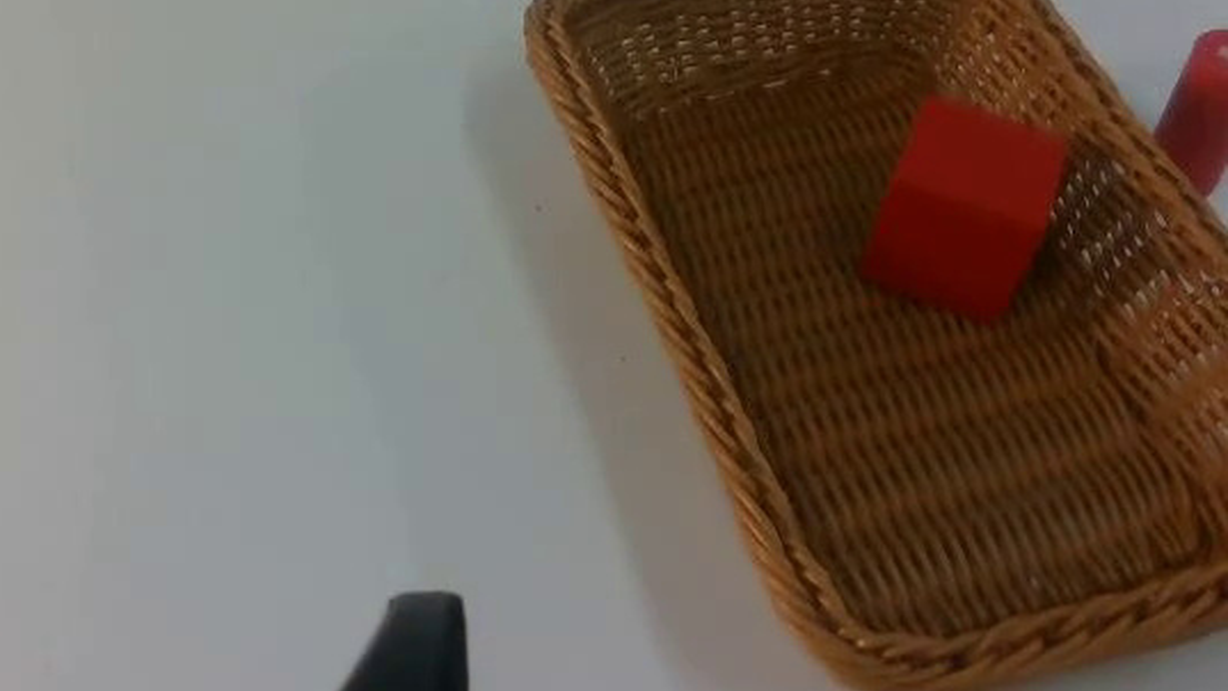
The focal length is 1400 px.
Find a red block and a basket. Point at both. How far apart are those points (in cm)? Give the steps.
Red block: at (977, 179), depth ≈ 46.0 cm
Basket: at (977, 509), depth ≈ 44.0 cm
Gap in the image plane ≈ 10.5 cm
Depth gap = 46.0 - 44.0 = 2.0 cm
Straight-line distance = √(gap in the image plane² + depth gap²) = √(10.5² + 2.0²) = 10.7 cm
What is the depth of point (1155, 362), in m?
0.460
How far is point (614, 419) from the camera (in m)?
0.474
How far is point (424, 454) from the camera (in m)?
0.465
